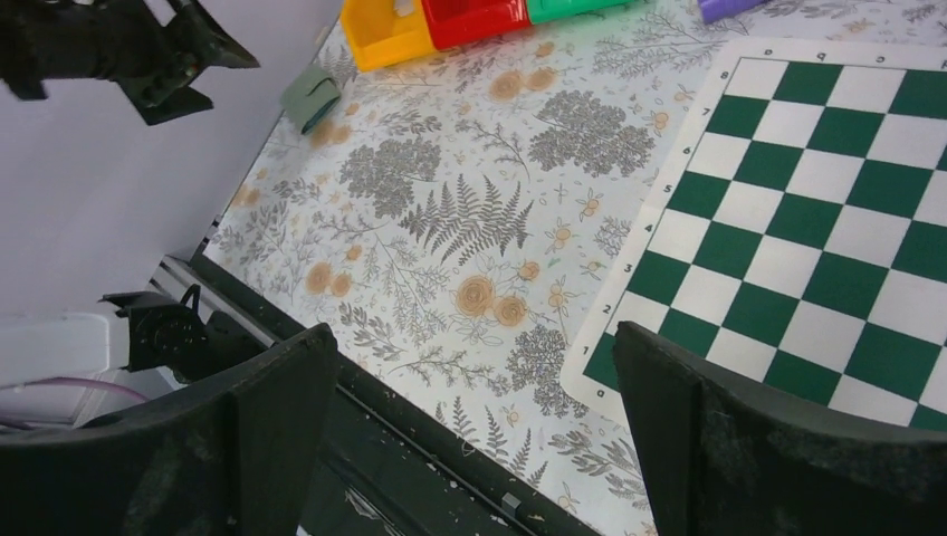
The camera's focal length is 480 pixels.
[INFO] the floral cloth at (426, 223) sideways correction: left 0.05 m
